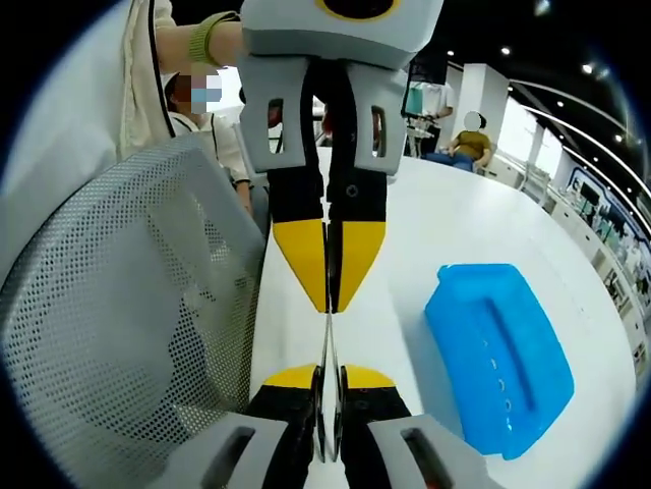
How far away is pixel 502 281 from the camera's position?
18.3cm

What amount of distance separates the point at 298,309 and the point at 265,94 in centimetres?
16.5

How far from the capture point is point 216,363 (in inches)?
5.84

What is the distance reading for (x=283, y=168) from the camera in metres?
0.083

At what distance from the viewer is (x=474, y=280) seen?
0.591 feet

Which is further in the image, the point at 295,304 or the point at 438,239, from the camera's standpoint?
the point at 438,239

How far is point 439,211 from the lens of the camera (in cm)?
36.1

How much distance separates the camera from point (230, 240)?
205 mm

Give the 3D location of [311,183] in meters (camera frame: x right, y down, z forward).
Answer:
(-0.007, -0.032, 0.087)

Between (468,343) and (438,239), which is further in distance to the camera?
(438,239)

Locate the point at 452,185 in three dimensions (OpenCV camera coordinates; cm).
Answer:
(34.1, -20.5, 49.6)

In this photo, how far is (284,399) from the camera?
6.9 cm

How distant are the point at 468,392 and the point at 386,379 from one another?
9.5 centimetres

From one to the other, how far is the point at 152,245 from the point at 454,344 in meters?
0.253

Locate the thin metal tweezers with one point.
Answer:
[335, 369]

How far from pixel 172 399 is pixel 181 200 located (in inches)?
6.61

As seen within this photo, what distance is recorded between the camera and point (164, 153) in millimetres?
131
